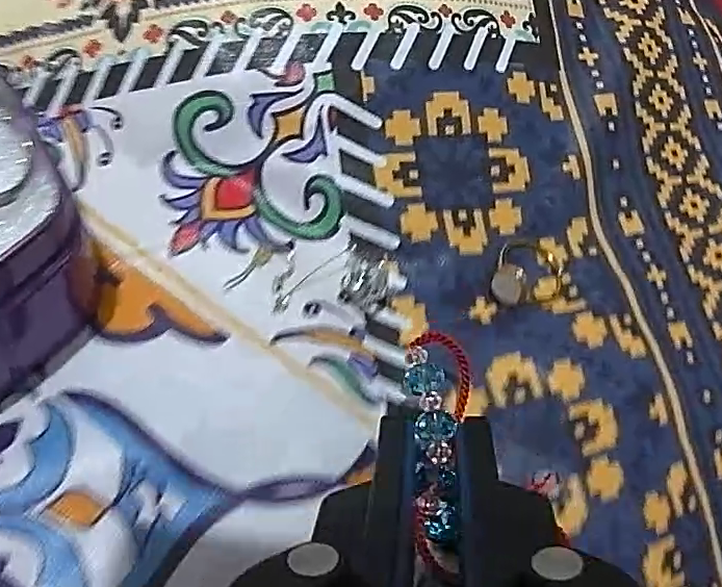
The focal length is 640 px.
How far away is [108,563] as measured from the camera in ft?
0.337

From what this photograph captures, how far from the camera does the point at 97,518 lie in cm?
10.7

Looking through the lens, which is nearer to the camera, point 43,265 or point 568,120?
point 43,265

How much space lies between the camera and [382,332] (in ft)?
0.463

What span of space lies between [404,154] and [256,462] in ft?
0.272

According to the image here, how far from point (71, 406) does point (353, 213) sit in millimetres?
78

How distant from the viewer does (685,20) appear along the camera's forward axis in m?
0.189

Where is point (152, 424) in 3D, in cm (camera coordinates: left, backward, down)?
(4.1, -11.9, 2.5)

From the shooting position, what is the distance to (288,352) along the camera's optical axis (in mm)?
133

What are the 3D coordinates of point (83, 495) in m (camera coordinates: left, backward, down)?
(0.053, -0.108, 0.038)

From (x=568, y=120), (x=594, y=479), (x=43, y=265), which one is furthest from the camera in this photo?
(x=568, y=120)

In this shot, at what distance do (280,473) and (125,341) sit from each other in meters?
0.042

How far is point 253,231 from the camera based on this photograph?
147 mm

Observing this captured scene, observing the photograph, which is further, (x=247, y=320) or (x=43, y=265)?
(x=247, y=320)

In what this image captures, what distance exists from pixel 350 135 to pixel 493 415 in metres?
0.075

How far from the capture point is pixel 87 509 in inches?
4.22

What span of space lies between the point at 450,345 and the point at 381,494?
0.054 meters

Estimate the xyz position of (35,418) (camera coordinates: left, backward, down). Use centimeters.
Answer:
(6.5, -11.4, 2.5)

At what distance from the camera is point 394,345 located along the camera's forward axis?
14.0 cm

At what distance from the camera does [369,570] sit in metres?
0.081

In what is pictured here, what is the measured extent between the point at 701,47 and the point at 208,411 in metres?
0.196

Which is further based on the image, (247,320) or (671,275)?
(671,275)

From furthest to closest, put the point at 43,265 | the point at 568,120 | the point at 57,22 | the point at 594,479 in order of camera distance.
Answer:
the point at 568,120
the point at 57,22
the point at 594,479
the point at 43,265
